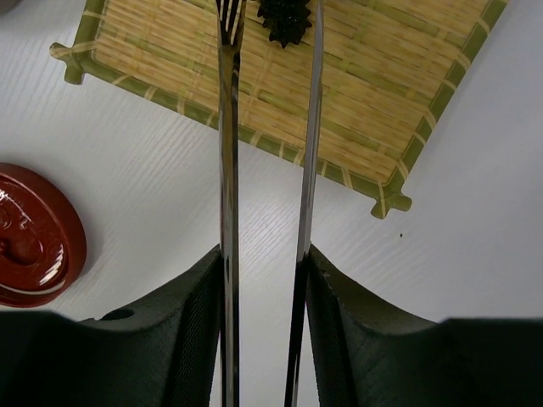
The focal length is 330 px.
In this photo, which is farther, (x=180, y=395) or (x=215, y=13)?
(x=215, y=13)

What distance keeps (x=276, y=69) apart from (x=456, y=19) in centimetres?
10.1

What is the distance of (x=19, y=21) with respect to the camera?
20.7 centimetres

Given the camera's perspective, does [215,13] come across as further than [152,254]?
No

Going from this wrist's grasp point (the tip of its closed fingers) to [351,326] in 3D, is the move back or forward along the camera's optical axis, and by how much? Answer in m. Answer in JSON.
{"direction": "back", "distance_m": 0.084}

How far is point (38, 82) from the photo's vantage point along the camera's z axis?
22.0 centimetres

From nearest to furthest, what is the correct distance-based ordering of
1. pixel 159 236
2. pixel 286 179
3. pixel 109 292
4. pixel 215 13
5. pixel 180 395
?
pixel 180 395 < pixel 215 13 < pixel 286 179 < pixel 159 236 < pixel 109 292

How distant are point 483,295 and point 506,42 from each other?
0.549ft

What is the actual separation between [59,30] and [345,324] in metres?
0.244

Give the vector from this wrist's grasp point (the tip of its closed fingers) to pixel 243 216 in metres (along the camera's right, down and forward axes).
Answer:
(-0.016, -0.013, 0.088)

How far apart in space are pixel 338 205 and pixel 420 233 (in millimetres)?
60

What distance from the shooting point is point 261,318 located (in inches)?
10.51

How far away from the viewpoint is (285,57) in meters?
0.194

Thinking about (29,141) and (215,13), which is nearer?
(215,13)

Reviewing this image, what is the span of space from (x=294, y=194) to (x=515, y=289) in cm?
17.2

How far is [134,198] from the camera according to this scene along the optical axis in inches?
9.54

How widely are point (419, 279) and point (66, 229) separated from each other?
0.261 m

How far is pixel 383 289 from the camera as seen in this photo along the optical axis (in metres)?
0.246

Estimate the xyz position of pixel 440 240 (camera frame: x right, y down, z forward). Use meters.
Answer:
(0.117, 0.023, 0.228)

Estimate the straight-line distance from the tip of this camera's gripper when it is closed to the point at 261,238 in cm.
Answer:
9.3

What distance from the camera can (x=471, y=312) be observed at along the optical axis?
0.803ft

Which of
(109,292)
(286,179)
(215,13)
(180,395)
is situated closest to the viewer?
(180,395)

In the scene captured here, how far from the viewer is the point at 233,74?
202 millimetres

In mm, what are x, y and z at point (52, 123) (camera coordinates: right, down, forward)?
(-153, -58, 229)

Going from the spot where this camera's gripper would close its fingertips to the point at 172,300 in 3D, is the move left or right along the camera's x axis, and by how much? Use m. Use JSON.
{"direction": "left", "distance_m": 0.021}

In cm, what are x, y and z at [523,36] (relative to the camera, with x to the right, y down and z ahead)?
(13.8, -9.3, 18.0)

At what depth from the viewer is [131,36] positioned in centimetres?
19.2
